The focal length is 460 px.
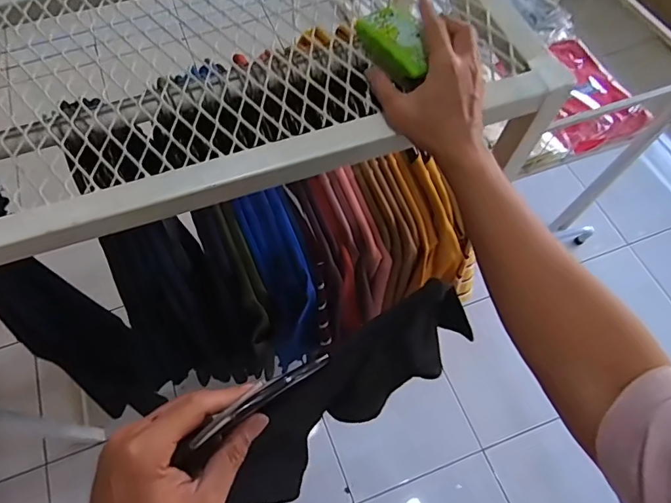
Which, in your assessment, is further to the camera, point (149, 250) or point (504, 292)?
point (149, 250)

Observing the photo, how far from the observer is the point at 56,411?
140.1 centimetres

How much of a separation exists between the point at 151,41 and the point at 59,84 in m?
0.12

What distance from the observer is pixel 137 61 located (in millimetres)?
529

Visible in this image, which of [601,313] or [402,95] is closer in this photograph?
[601,313]

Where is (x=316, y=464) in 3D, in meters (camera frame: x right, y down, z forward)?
(-0.058, 0.625, 1.378)

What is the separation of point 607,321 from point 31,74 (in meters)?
0.64

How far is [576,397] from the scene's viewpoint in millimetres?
350

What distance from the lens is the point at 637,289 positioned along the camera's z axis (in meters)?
1.72

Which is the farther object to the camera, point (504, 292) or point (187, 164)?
point (187, 164)

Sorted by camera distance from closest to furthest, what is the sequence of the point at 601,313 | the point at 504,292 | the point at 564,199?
1. the point at 601,313
2. the point at 504,292
3. the point at 564,199

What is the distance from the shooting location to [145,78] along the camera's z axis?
518 millimetres

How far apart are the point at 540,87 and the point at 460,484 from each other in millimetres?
1245

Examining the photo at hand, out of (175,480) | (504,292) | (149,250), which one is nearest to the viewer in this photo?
(175,480)

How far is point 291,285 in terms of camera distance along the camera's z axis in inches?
27.09

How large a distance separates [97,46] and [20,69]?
0.09m

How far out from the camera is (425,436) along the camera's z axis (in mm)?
1453

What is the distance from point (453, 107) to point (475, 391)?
3.778ft

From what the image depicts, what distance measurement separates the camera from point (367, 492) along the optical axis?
1441 mm

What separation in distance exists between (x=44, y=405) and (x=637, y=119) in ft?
6.16

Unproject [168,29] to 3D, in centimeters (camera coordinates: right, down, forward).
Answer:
(-20.7, -27.5, 55.1)

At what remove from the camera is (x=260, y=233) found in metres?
0.66

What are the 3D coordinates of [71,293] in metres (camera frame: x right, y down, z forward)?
(-0.591, 0.092, 0.995)
